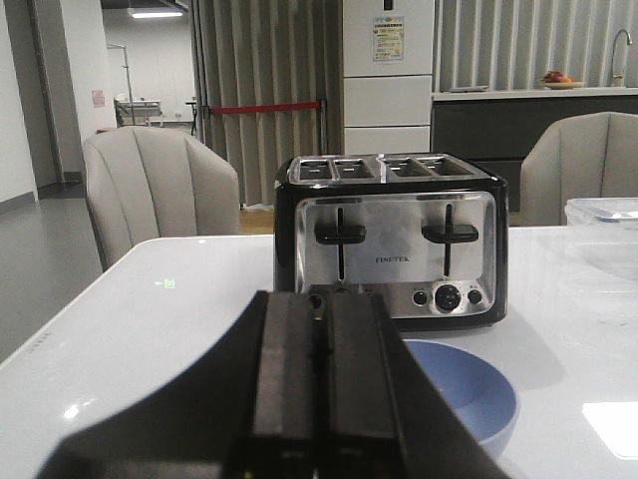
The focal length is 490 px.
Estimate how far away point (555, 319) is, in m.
0.58
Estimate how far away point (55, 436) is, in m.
0.41
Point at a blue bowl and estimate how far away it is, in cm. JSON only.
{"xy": [469, 394], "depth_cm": 40.1}
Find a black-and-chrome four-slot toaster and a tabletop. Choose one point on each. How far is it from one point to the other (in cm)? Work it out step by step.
Black-and-chrome four-slot toaster: pixel (391, 240), depth ≈ 52.2 cm
Tabletop: pixel (151, 330), depth ≈ 57.9 cm
Gap across the image ≈ 29.6 cm
Depth gap = 57.9 − 52.2 = 5.7 cm
Distance = √(gap across the image² + depth gap²) = √(29.6² + 5.7²) = 30.1 cm
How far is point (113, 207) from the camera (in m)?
1.42
